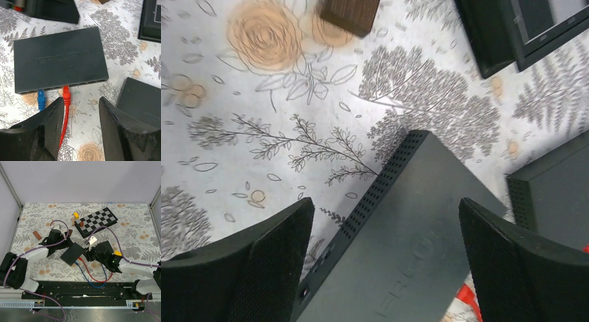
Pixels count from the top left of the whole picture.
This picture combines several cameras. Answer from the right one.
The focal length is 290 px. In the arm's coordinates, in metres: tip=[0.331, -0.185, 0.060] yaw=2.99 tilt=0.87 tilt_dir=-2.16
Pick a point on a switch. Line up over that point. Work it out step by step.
Switch: pixel (421, 235)
Spot straight below the gripper: (353, 184)
Error right in the image ≈ 0.040 m
Error up in the image ≈ -0.034 m
Image right, in the arm's axes = (cos(yaw), sin(yaw)) = (cos(2.99), sin(2.99)) = (-0.989, 0.151)
Image up, in the arm's axes = (-sin(yaw), cos(yaw)) = (-0.151, -0.989)
Move = error right * image right + error up * image up = 0.040 * (-0.989, 0.151) + (-0.034) * (-0.151, -0.989) = (-0.034, 0.040) m
Target = tip + move = (0.331, -0.185) + (-0.034, 0.040) = (0.297, -0.145) m
Length of the move = sqrt((-0.034)^2 + 0.040^2) = 0.052 m
Lined up before moving (within 0.02 m)? 0.052 >= 0.02, so no
